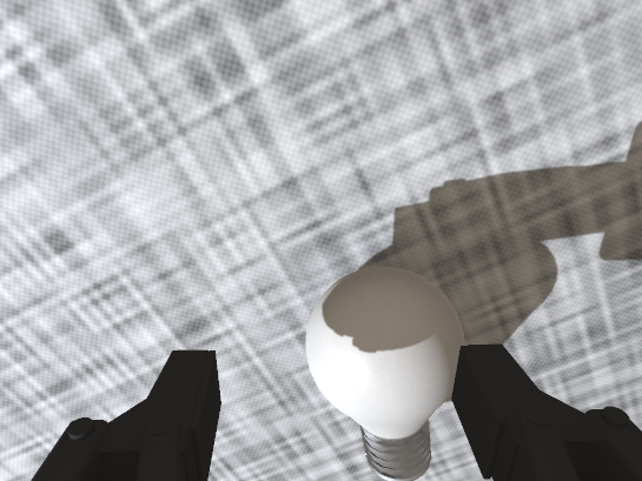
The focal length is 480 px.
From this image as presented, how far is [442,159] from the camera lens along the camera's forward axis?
0.162 meters

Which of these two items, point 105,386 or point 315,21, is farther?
point 105,386

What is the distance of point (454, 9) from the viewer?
0.142m

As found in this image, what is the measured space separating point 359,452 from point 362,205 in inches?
4.98

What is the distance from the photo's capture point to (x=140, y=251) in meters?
0.169

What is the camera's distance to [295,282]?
0.592 feet

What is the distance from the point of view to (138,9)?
0.135m

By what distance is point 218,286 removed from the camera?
179mm

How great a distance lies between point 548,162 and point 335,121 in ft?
0.243

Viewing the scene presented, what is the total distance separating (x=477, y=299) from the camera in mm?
190

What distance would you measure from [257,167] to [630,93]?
121 millimetres

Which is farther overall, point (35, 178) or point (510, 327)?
point (510, 327)

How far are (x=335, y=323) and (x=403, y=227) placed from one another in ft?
0.157

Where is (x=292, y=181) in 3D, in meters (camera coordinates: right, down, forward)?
(-0.010, -0.020, 0.162)

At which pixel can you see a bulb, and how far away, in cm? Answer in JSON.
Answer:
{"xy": [386, 362], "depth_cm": 13.7}

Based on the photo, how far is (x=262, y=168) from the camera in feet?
0.522

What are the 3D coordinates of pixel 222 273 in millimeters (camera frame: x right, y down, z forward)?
(-37, 12, 176)
